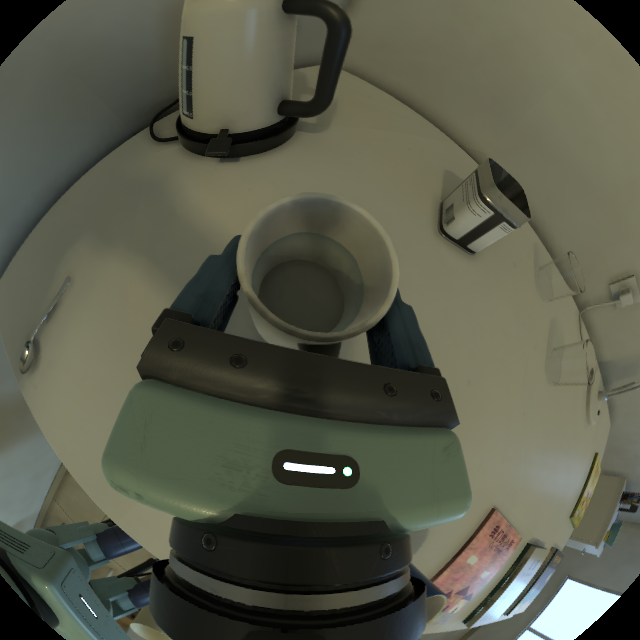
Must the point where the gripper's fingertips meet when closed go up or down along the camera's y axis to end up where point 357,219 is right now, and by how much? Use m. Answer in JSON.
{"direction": "up", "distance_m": 0.027}

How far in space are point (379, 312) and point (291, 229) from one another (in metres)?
0.077

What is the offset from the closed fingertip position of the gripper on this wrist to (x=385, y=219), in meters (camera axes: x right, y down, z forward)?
(0.086, -0.094, 0.129)

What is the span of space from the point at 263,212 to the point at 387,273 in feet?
0.231

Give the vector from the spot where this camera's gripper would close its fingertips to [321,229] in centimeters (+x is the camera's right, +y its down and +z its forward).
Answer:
(0.6, -2.8, -0.1)

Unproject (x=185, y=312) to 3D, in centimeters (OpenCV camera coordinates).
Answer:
(-4.7, -0.3, 7.7)

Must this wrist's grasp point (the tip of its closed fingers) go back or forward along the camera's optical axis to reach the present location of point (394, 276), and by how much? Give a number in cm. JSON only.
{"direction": "back", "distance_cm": 3.3}

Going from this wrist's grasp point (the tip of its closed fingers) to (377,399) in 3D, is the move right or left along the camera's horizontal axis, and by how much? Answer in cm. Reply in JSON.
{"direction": "right", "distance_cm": 2.1}

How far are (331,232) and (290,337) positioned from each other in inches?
3.09

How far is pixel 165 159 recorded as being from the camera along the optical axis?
0.232 m

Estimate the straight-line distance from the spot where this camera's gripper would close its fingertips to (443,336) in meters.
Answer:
0.194

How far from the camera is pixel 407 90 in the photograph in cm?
35.6

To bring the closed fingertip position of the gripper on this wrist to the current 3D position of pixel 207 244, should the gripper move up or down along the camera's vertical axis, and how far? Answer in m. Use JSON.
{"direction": "up", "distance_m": 0.047}

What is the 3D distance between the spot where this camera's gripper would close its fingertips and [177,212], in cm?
19.1

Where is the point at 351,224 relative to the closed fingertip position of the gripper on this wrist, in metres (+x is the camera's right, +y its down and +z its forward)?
(0.023, -0.026, -0.016)

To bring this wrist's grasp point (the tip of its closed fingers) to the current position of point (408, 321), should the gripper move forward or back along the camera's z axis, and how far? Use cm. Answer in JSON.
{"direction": "back", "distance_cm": 3.6}

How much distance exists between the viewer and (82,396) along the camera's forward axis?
161 mm

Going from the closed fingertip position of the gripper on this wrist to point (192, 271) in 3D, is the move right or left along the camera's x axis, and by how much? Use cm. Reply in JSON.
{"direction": "left", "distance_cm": 11.9}

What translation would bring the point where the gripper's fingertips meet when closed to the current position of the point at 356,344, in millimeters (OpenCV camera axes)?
(41, 53, 87)

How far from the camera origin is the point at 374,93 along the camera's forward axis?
367 mm
